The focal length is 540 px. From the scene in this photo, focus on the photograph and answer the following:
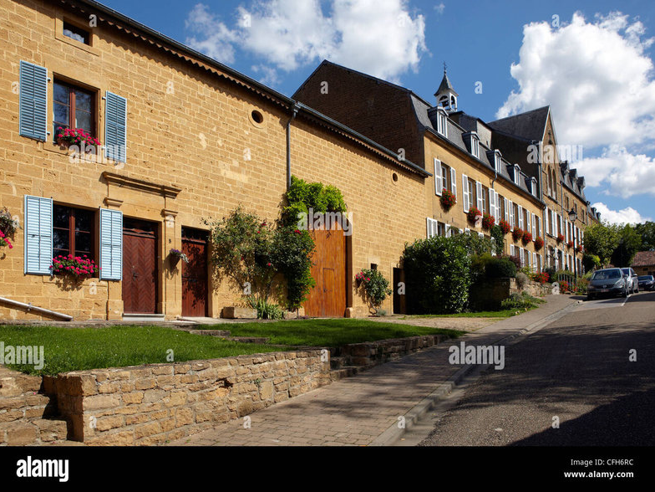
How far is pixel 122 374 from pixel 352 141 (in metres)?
15.2

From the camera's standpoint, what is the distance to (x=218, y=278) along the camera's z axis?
45.2 feet

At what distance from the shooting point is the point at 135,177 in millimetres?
11917

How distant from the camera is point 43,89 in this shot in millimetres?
10365

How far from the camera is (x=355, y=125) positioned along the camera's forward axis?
1060 inches

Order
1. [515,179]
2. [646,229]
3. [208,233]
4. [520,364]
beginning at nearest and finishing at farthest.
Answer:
[520,364]
[208,233]
[515,179]
[646,229]

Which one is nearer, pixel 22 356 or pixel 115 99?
pixel 22 356

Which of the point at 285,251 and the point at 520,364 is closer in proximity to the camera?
the point at 520,364

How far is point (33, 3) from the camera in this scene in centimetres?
1039

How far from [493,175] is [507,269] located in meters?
12.6

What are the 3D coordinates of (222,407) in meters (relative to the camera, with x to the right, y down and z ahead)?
(-1.20, 1.84, 6.15)

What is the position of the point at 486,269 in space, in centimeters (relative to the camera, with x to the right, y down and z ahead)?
(644, 96, 2189)

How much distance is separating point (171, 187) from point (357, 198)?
27.2 ft

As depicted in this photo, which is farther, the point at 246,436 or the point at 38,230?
the point at 38,230

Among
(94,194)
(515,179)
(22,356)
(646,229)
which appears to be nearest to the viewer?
(22,356)

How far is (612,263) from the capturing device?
58396 millimetres

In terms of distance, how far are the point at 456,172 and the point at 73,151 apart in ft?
67.7

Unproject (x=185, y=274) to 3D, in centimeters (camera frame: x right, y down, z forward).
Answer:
(-345, 70, 1312)

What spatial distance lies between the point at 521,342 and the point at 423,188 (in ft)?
43.4

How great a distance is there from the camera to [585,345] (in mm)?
10179

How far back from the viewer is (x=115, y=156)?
11.6 m

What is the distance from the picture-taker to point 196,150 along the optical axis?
13438 mm

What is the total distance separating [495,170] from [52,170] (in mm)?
26764
